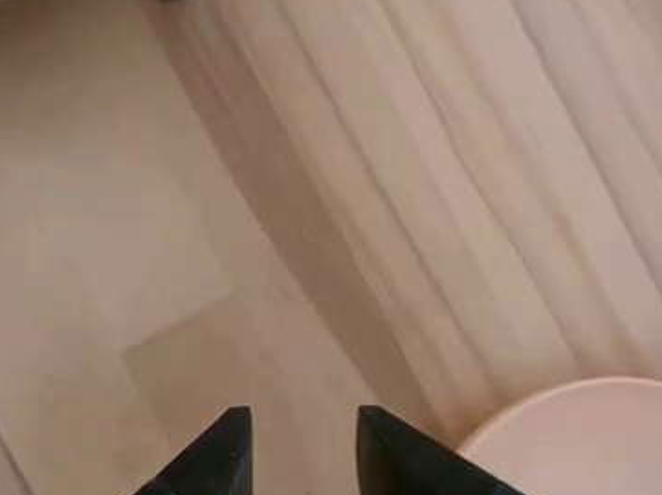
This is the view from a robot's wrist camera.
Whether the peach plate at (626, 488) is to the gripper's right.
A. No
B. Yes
B
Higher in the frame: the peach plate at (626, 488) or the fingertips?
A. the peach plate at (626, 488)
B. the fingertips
B
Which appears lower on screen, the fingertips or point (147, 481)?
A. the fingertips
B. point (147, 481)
B
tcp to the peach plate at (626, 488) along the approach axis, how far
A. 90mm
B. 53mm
A
